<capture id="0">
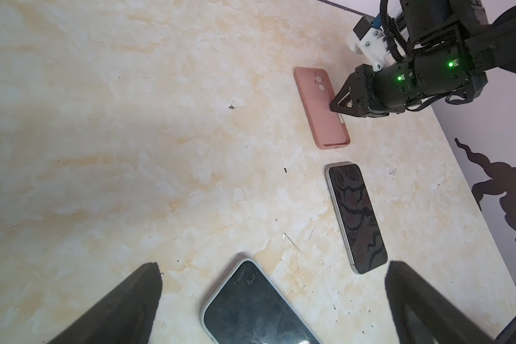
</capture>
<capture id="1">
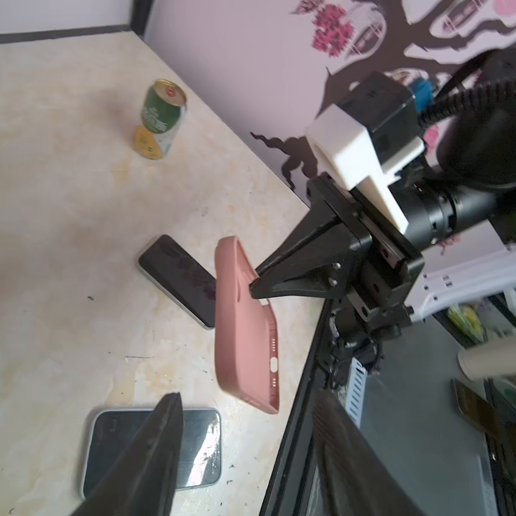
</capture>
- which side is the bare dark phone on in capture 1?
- Left
